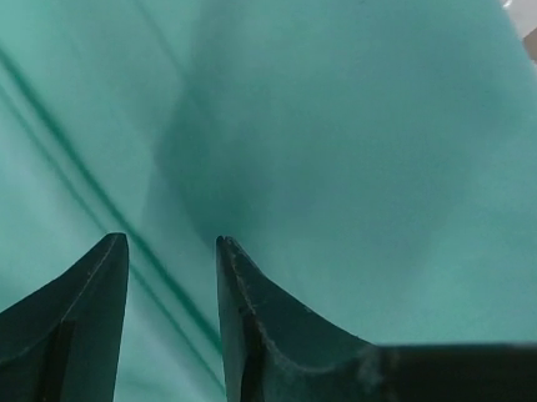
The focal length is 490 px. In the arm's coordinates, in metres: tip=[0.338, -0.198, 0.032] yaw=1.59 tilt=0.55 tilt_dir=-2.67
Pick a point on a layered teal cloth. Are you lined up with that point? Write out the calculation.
Layered teal cloth: at (53, 54)
Where the gripper would land: (189, 214)
Offset right in the picture ≈ -0.045 m
Offset up in the picture ≈ 0.053 m
Picture right, in the arm's axes = (cos(yaw), sin(yaw)) = (cos(1.59), sin(1.59)) = (-0.019, 1.000)
Picture up, in the arm's axes = (-sin(yaw), cos(yaw)) = (-1.000, -0.019)
Move = offset right · picture right + offset up · picture up = -0.045 · (-0.019, 1.000) + 0.053 · (-1.000, -0.019) = (-0.052, -0.046) m
New position = tip + move = (0.338, -0.198) + (-0.052, -0.046) = (0.286, -0.244) m
Distance to move = √((-0.052)² + (-0.046)²) = 0.069 m
Lined up (within 0.02 m)? 0.069 ≥ 0.02, so no
